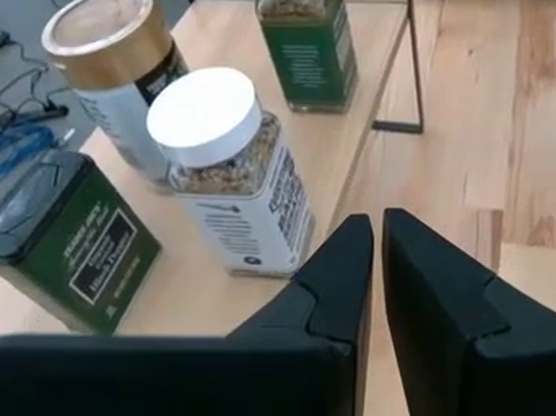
Q1. If the tan cylinder at 109,46 were moved across to the opposite side of the gripper, which way would it go in the image, right or left?
A1. right

Q2. A curtain drawn across the picture starting from the right side would cover which first, the tan cylinder at 109,46 or the green-lidded jar at 301,8?
A2. the green-lidded jar

Q3. Treating the picture as a map oriented with north at the top, which is further south: the green-lidded jar at 301,8 or the white-lidded jar at 236,182?
A3. the white-lidded jar

